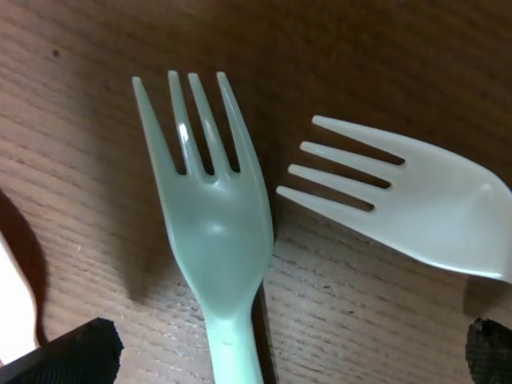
If a cloth were dragged sideways across the view toward the right, which would be the final one it met, the white fork @ 445,217 or the handle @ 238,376?
=> the white fork
If the image were flipped so that left becomes right, which side of the handle would the white fork @ 445,217 be on, right or left?
=> left
